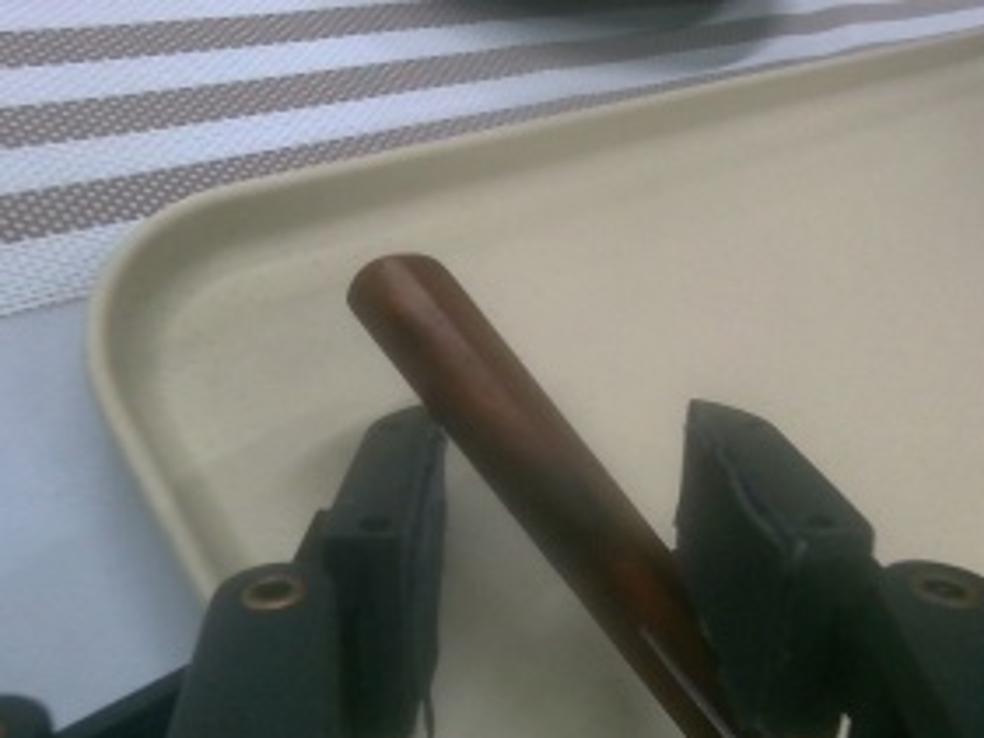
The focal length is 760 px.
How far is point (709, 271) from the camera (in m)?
0.179
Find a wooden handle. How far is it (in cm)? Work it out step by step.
Position in the image: (499, 414)
Edge pixels: (570, 583), (647, 522)
Span in pixels = sqrt((647 - 570)**2 + (583 - 522)**2) = 98 px
Actual span ~ 1.2 cm
Distance from the camera = focal length * actual span / span in pixels = 760 * 1.2 / 98 = 9.3 cm
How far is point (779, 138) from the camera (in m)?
0.221
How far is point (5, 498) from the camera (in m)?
0.108
